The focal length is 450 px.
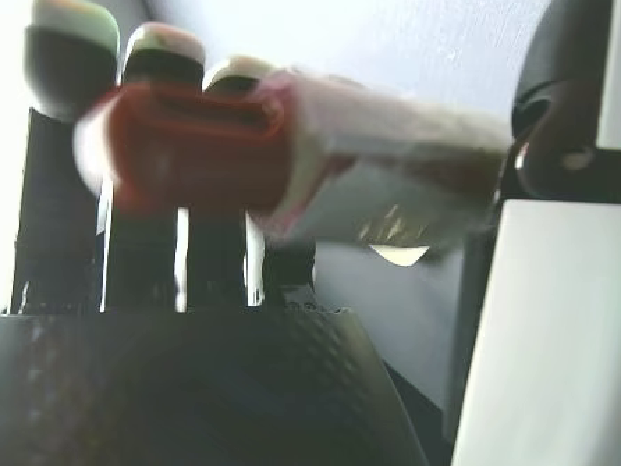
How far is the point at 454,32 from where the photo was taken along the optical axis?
0.793 feet

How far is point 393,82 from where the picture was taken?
299mm

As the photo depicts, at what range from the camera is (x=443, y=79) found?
10.54 inches

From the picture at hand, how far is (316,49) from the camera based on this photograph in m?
0.34

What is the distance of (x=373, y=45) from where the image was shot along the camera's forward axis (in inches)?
11.41

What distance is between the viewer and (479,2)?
0.22 m

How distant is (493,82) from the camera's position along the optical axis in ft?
0.80

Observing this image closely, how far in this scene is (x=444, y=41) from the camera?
25.0 cm

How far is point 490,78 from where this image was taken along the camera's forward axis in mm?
244
